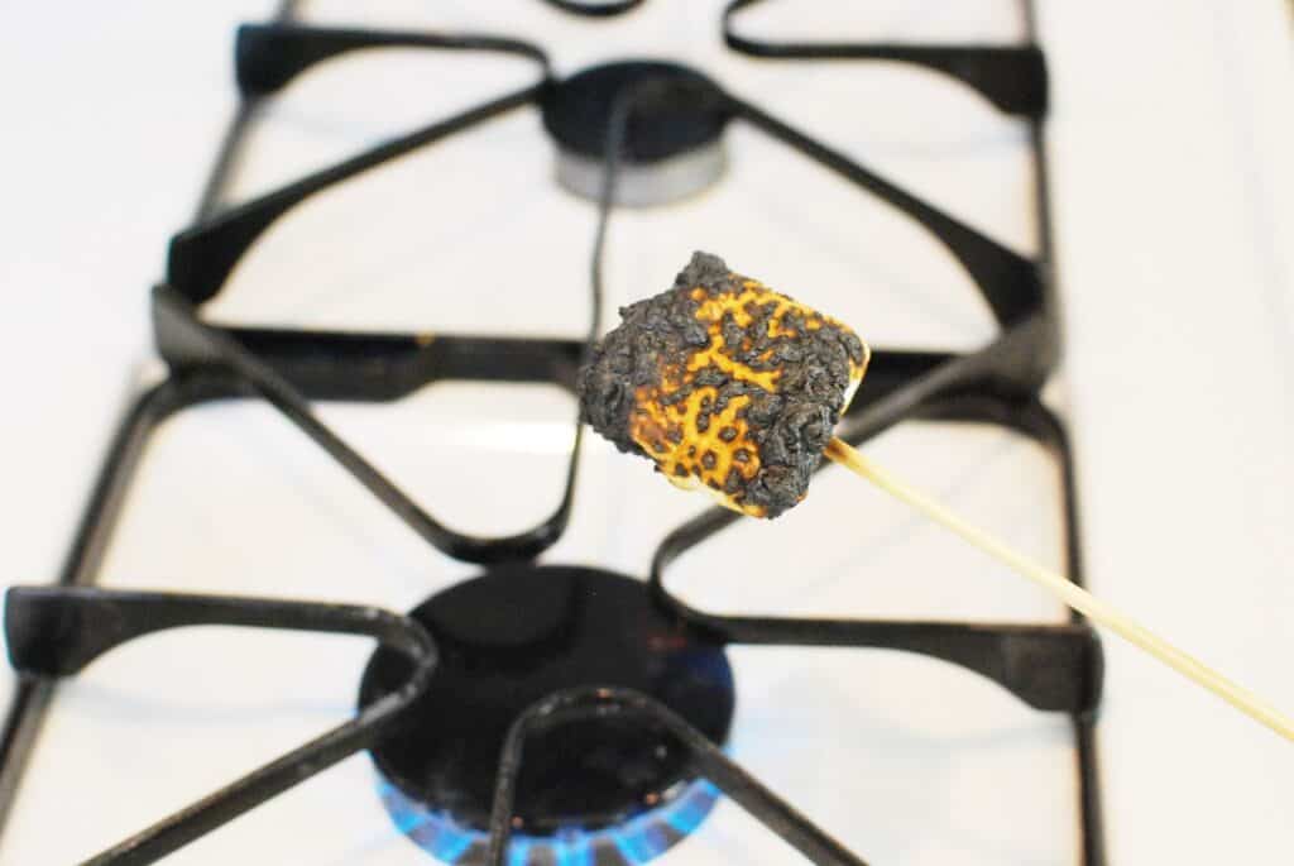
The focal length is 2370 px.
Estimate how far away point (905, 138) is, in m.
0.76
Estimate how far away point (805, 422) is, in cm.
51.6
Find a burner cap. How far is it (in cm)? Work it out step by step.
Position in the image: (568, 761)
Edge pixels: (363, 704), (733, 702)
Size in the image = sqrt((733 - 363)^2 + (704 - 702)^2) = 370 px
Physical size ≈ 9.0 cm
Depth = focal length * physical size / size in the image = 2370 * 9.0 / 370 = 57.6 cm
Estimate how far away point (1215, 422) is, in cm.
64.4
